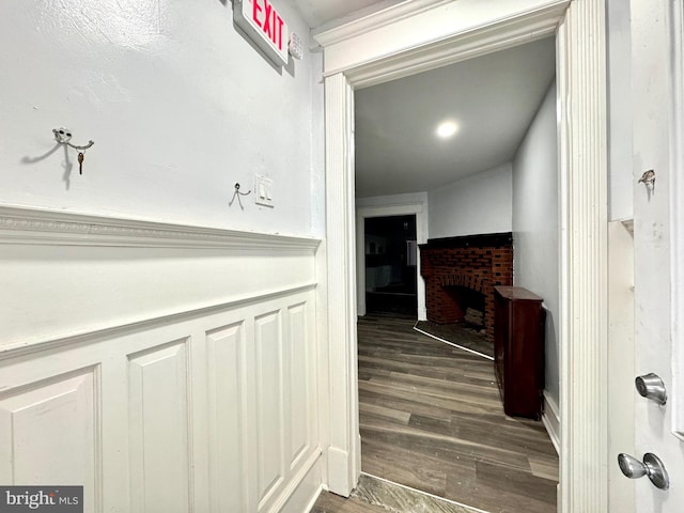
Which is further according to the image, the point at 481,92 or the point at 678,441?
the point at 481,92

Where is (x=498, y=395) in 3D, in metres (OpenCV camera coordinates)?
(1.28, 1.14, 2.11)

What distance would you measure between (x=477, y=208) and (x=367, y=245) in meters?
3.14

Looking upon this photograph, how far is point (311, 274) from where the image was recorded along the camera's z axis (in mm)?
1331

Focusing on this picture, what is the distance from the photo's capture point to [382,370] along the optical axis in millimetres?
2656

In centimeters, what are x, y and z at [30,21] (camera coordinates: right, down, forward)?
(-57, -43, 47)

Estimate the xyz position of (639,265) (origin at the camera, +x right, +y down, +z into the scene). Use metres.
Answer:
(0.62, 0.02, 0.54)

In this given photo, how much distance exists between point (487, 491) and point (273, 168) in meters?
1.87

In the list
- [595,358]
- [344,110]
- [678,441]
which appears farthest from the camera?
[344,110]

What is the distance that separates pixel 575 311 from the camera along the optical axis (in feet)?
3.13

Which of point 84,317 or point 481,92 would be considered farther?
point 481,92

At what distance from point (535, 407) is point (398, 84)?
8.07 ft

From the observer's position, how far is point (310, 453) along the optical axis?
1.29 meters

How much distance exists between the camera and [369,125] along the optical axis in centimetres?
236

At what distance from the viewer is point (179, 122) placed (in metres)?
0.73

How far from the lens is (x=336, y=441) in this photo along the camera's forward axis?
1321 mm

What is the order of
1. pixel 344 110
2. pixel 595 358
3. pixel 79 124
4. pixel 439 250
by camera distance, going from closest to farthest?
pixel 79 124
pixel 595 358
pixel 344 110
pixel 439 250

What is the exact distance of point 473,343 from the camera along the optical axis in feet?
10.6

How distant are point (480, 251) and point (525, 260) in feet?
3.07

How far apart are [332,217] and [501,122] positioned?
2.04 meters

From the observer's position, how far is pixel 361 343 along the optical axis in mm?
3475

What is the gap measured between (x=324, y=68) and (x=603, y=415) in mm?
1878

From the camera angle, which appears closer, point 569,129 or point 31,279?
point 31,279
